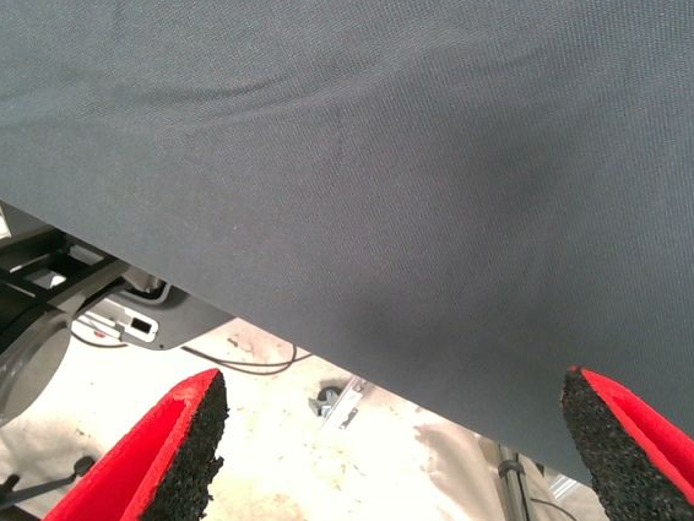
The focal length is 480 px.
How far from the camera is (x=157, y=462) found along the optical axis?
7.0 centimetres

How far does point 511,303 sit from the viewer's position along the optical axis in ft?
0.604

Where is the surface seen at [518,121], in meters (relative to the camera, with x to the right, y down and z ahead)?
(0.055, -0.045, 0.153)

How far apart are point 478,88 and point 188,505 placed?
0.137 meters

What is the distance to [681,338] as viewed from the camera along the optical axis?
0.184 metres

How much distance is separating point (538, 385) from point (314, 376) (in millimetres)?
1560

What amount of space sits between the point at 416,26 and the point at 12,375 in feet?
1.557

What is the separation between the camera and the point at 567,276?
0.176 meters

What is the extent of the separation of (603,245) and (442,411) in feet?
0.329

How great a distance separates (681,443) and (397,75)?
12.3 centimetres

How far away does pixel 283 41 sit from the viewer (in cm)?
14.8

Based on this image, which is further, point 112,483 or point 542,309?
point 542,309

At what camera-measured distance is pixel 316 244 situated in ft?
0.594

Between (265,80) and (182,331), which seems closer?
(265,80)

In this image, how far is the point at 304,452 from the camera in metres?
1.909

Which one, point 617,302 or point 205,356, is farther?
point 205,356

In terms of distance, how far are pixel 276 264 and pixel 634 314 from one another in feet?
0.465

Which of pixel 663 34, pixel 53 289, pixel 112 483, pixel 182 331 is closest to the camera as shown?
pixel 112 483

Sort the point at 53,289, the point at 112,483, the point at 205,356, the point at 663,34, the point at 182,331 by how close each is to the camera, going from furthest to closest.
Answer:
the point at 205,356, the point at 182,331, the point at 53,289, the point at 663,34, the point at 112,483

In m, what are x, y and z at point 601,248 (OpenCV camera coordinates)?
(0.093, -0.004, 0.170)

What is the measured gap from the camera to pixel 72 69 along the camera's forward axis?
0.158 m

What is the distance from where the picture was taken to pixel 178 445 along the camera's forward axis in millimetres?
74

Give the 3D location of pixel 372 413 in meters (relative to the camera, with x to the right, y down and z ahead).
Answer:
(0.095, 0.579, 1.765)
